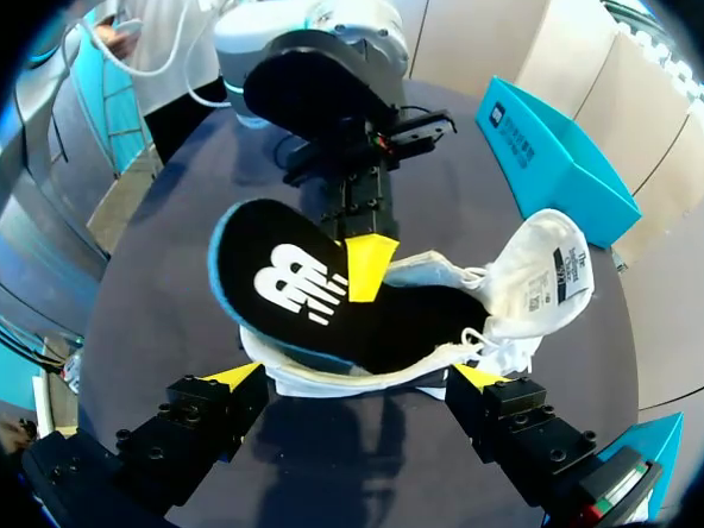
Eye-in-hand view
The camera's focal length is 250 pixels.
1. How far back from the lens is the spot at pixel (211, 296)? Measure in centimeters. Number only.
23.8
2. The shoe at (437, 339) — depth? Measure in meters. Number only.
0.153
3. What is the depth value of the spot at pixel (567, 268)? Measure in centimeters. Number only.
10.0
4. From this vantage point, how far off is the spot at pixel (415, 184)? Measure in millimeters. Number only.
348
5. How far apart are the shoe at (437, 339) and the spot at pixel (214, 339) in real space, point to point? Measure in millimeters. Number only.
207
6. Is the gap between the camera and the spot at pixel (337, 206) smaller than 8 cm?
no
